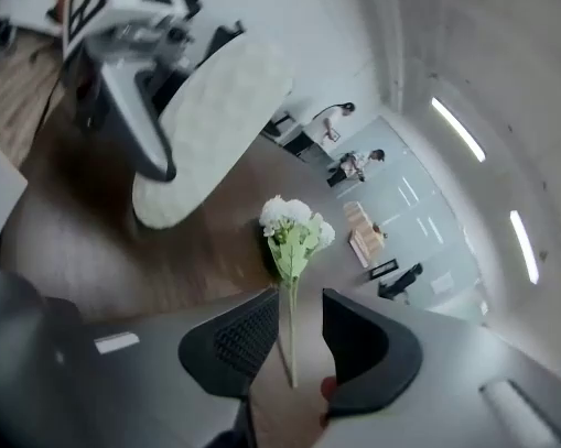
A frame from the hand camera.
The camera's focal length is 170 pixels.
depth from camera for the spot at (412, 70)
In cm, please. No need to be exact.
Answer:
The range from the camera to the spot at (412, 70) is 193 centimeters.
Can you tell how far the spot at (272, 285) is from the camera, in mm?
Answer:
The spot at (272, 285) lies at roughly 267 millimeters from the camera.
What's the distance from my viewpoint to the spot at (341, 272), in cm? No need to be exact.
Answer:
In this image, the depth of the spot at (341, 272) is roughly 50 centimeters.
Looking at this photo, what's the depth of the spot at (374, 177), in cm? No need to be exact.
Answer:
The camera is separated from the spot at (374, 177) by 318 centimeters.
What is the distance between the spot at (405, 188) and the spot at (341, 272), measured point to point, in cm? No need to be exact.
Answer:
A string stretched from the spot at (405, 188) to the spot at (341, 272) would measure 344 centimeters.
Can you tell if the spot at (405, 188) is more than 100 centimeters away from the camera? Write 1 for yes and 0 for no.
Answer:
1
